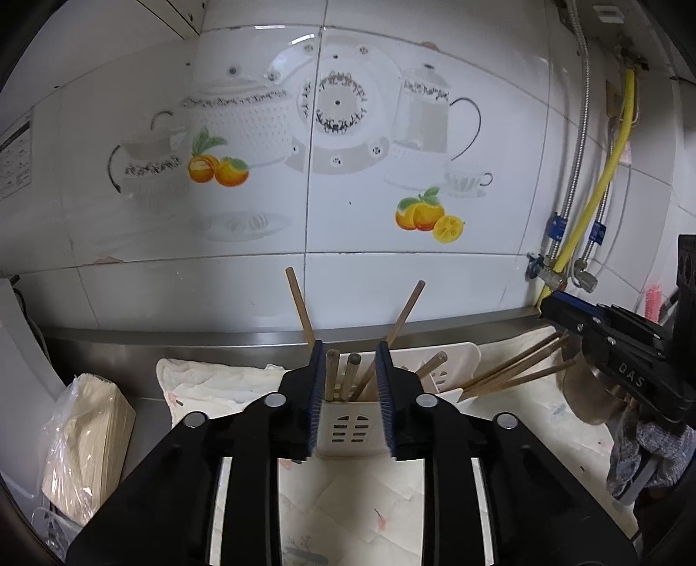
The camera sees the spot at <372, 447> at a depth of 28.1 cm.
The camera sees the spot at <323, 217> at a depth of 27.8 cm.
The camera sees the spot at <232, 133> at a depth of 21.1 cm.
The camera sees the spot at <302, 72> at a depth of 19.5 cm.
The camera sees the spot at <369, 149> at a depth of 25.0 cm.
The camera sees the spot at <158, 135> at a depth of 18.6 cm.
